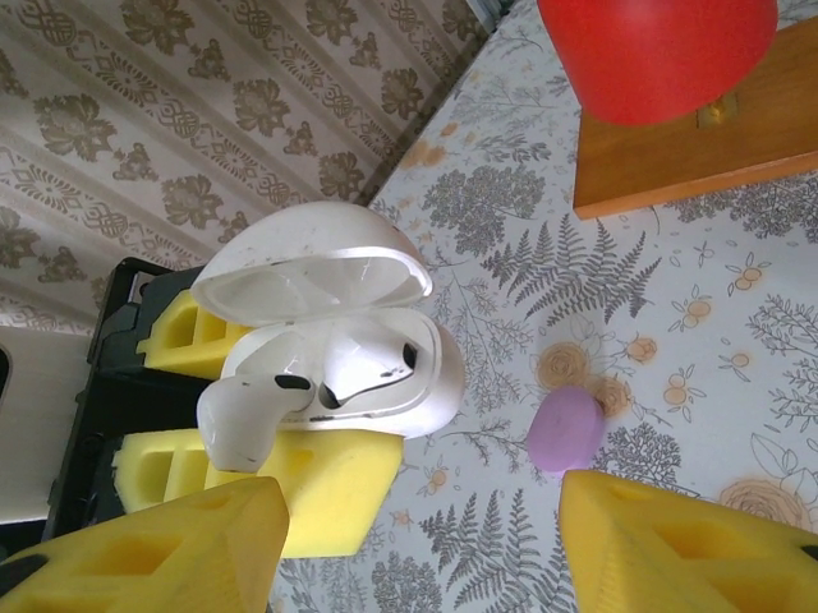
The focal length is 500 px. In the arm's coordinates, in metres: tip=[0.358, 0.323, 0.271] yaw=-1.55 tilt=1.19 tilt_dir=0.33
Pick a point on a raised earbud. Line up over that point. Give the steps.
Raised earbud: at (249, 414)
Going straight down, the gripper lands at: (713, 604)
Error right in the picture ≈ -0.014 m
Error up in the picture ≈ 0.009 m
Picture right, in the arm's axes = (cos(yaw), sin(yaw)) = (cos(-1.55), sin(-1.55)) = (0.021, -1.000)
Picture up, in the arm's axes = (-sin(yaw), cos(yaw)) = (1.000, 0.021)
Move = error right × picture right + error up × picture up = -0.014 × (0.021, -1.000) + 0.009 × (1.000, 0.021) = (0.009, 0.014) m
New position = tip + move = (0.358, 0.323) + (0.009, 0.014) = (0.367, 0.337) m
Length of the move = √(0.009² + 0.014²) = 0.017 m
Already lined up (within 0.02 m)? 0.017 < 0.02, so yes
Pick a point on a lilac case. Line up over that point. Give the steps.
Lilac case: at (565, 428)
Going straight down, the gripper lands at: (713, 604)
Error right in the picture ≈ -0.048 m
Error up in the picture ≈ 0.100 m
Picture right, in the arm's axes = (cos(yaw), sin(yaw)) = (cos(-1.55), sin(-1.55)) = (0.021, -1.000)
Picture up, in the arm's axes = (-sin(yaw), cos(yaw)) = (1.000, 0.021)
Move = error right × picture right + error up × picture up = -0.048 × (0.021, -1.000) + 0.100 × (1.000, 0.021) = (0.099, 0.050) m
New position = tip + move = (0.358, 0.323) + (0.099, 0.050) = (0.457, 0.373) m
Length of the move = √(0.099² + 0.050²) = 0.111 m
Already lined up (within 0.02 m)? 0.111 ≥ 0.02, so no
